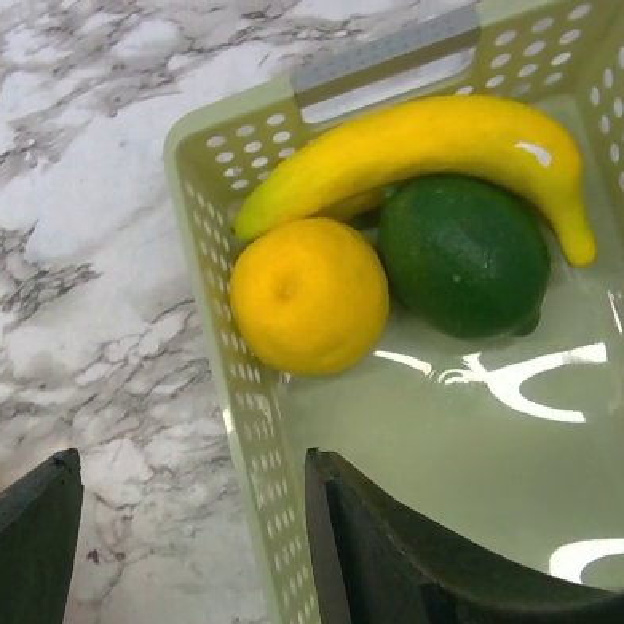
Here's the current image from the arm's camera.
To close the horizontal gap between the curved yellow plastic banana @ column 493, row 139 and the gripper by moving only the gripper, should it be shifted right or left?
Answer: right
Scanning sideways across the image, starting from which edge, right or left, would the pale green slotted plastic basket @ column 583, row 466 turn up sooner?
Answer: right
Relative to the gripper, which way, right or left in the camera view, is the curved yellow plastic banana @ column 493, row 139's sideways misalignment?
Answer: right
